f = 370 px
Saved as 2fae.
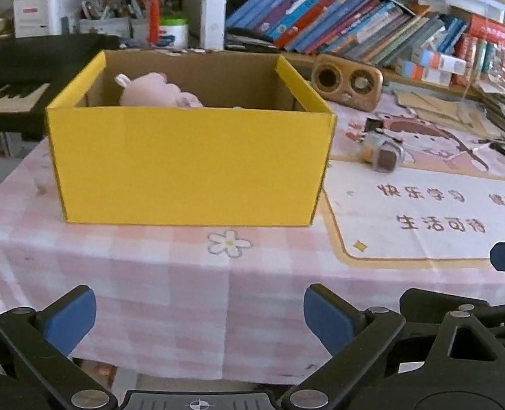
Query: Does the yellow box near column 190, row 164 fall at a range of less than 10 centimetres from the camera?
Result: no
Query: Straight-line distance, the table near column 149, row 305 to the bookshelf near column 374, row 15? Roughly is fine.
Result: 81 centimetres
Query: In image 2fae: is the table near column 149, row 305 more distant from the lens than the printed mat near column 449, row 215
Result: no
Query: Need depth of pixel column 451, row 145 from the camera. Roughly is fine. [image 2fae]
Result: 60 centimetres
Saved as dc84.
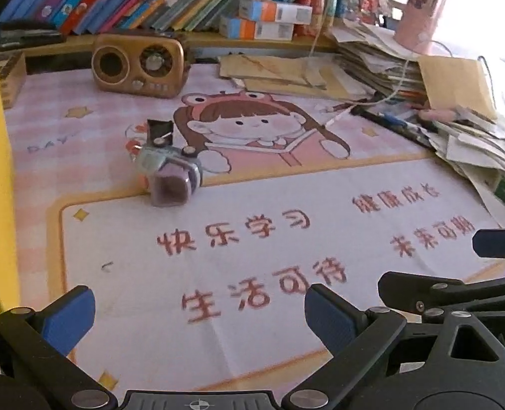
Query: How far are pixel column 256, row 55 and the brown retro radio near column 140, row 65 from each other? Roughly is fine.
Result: 29 centimetres
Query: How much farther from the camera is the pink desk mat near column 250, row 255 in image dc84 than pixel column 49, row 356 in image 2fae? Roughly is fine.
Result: 22 centimetres
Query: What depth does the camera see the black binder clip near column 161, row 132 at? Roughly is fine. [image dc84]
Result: 34 centimetres
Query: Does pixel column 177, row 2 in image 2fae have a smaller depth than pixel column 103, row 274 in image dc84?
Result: no
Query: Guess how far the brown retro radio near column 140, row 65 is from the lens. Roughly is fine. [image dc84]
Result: 46 centimetres
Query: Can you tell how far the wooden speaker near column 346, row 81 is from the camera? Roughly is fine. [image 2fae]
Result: 65 centimetres
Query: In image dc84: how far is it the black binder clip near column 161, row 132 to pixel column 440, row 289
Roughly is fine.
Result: 28 centimetres
